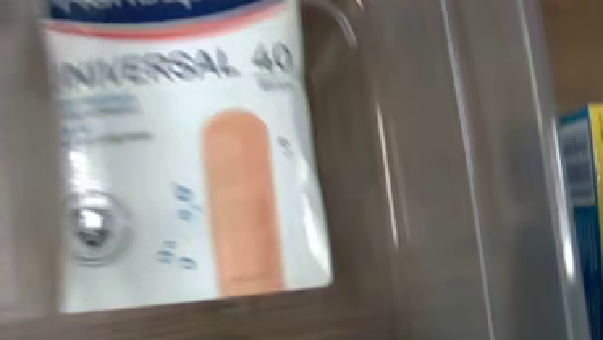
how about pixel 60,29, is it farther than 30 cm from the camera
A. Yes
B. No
B.
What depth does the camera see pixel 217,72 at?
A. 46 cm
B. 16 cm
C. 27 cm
B.
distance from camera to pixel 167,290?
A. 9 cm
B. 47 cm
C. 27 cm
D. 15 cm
D.
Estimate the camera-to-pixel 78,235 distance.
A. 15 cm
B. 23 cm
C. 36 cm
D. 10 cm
A.
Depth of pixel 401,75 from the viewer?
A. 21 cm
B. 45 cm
A.
